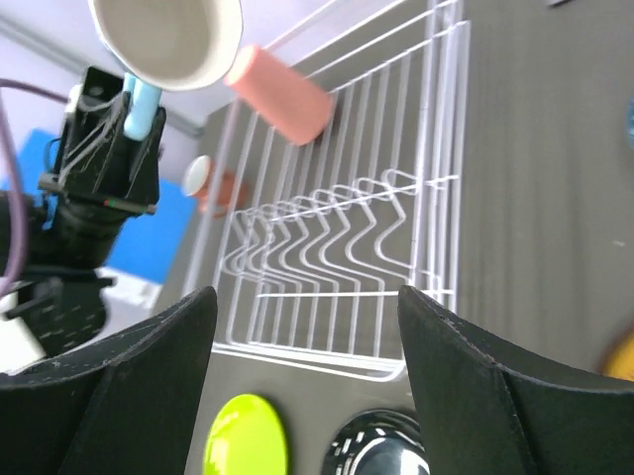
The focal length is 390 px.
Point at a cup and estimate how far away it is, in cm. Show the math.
Position in the image: (289, 101)
Opposite edges: (261, 116), (295, 71)
Span in the image = √((295 - 261)² + (116 - 71)²) = 56 px
Physical span ≈ 7.3 cm
Depth = focal length · physical span / span in the image = 390 · 7.3 / 56 = 50.8 cm
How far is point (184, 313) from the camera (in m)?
0.111
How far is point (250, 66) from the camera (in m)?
0.468
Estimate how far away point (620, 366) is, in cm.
24.7
